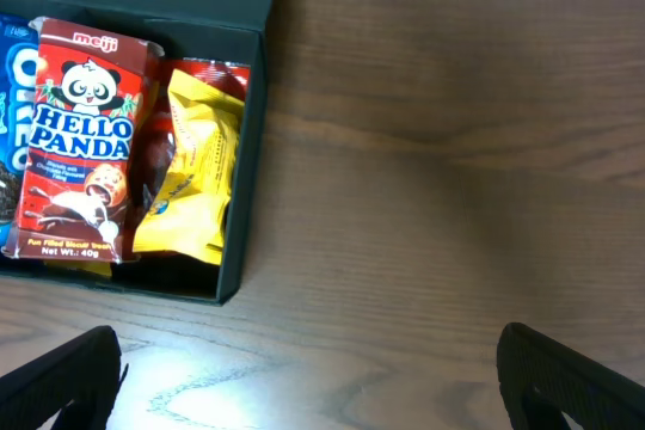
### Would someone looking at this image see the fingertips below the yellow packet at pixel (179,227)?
yes

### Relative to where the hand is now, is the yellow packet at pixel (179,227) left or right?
left

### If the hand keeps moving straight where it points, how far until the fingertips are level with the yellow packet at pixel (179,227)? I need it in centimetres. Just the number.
13.4

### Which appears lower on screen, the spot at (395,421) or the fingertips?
the spot at (395,421)

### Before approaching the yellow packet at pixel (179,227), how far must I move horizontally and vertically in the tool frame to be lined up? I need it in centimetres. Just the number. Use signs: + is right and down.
-7.4, 3.3

